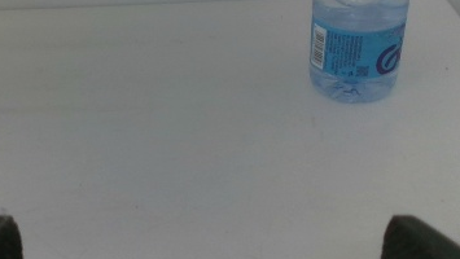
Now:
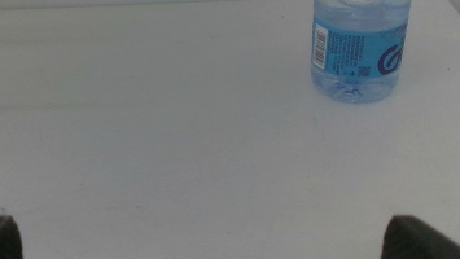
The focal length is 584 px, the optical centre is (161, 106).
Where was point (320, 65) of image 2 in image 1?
[319, 65]
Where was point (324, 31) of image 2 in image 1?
[323, 31]
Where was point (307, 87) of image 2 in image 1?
[306, 87]
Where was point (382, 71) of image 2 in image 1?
[381, 71]
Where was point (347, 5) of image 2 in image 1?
[346, 5]
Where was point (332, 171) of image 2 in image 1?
[331, 171]
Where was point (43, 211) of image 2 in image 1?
[43, 211]
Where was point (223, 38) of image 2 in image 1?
[222, 38]
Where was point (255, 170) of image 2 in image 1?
[254, 170]
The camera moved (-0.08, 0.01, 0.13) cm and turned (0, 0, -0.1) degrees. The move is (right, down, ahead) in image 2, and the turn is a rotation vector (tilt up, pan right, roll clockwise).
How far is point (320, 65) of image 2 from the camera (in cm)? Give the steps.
In image 1: (319, 65)
Lens distortion: small
With the camera's turn undone = (319, 65) rotated by (0, 0, 0.1) degrees = (319, 65)
Parallax in x = 319 - 320 = -1 px, too small to triangulate
Depth ≈ 43.6 cm
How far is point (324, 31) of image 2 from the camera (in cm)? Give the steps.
In image 1: (323, 31)
Lens distortion: small
With the camera's turn undone = (323, 31) rotated by (0, 0, 0.1) degrees = (323, 31)
Parallax in x = 323 - 324 = -1 px, too small to triangulate
Depth ≈ 42.0 cm
